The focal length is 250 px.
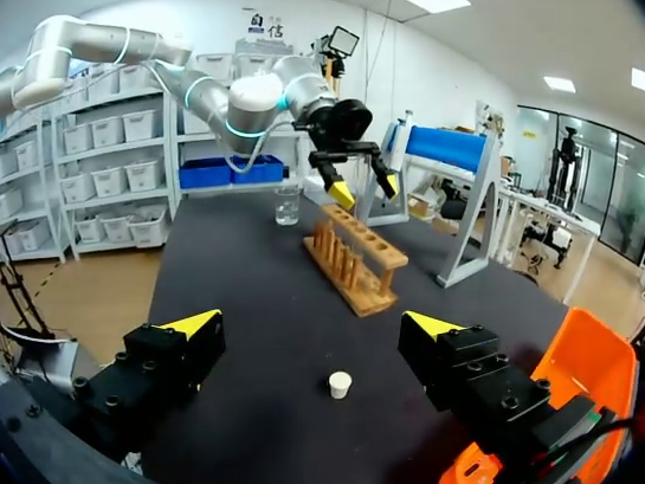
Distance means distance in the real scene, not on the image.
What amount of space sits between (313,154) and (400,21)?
3.456 meters

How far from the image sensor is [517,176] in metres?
3.343

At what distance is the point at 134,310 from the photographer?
1.194 m

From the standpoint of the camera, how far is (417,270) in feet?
1.511

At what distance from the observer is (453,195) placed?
312.7 centimetres

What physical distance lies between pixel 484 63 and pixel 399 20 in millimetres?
1966

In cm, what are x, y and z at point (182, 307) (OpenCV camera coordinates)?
(-20.7, 10.0, 32.3)

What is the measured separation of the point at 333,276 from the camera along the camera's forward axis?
0.410m

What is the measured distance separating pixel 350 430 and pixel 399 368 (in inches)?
3.87

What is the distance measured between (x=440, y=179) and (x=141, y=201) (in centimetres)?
366.1

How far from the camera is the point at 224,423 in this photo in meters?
0.181

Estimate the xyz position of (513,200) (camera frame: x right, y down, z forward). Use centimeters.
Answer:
(144.9, -28.6, 147.0)

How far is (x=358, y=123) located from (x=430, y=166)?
209.2 centimetres

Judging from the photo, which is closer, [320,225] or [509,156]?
[320,225]

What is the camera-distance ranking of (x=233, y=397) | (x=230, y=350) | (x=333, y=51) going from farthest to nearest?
(x=333, y=51) > (x=230, y=350) > (x=233, y=397)

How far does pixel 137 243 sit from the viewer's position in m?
1.626

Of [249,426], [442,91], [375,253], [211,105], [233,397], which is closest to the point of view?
[249,426]

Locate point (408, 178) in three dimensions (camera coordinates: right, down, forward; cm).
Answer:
(120.1, -87.0, 323.2)

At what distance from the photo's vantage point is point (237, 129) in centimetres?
43.8

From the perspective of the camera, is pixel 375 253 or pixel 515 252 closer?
pixel 375 253

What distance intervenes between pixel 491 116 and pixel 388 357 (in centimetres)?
510.9

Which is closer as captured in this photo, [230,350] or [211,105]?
[230,350]

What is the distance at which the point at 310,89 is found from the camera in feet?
1.288
